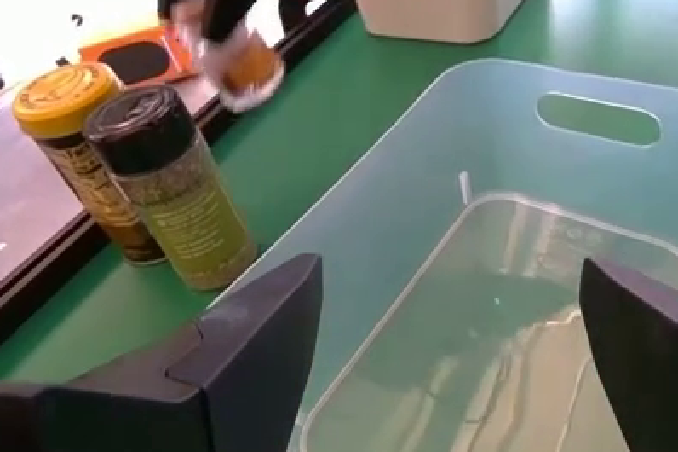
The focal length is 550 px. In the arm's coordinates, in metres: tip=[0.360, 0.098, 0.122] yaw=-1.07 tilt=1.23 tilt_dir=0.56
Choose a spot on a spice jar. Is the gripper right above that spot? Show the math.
Spice jar: pixel (145, 139)
Where the gripper would land: below the picture
Gap right in the picture ≈ -0.126 m
Gap up in the picture ≈ 0.121 m
Picture right, in the arm's axes = (cos(yaw), sin(yaw)) = (cos(-1.07), sin(-1.07)) = (0.480, -0.877)
Picture up, in the arm's axes = (-sin(yaw), cos(yaw)) = (0.877, 0.480)
Move = gap right × picture right + gap up × picture up = -0.126 × (0.480, -0.877) + 0.121 × (0.877, 0.480) = (0.046, 0.169) m
Target = tip + move = (0.360, 0.098) + (0.046, 0.169) = (0.406, 0.267) m
Length of the move = √(0.046² + 0.169²) = 0.175 m
Lined up (within 0.02 m)? 0.175 ≥ 0.02, so no
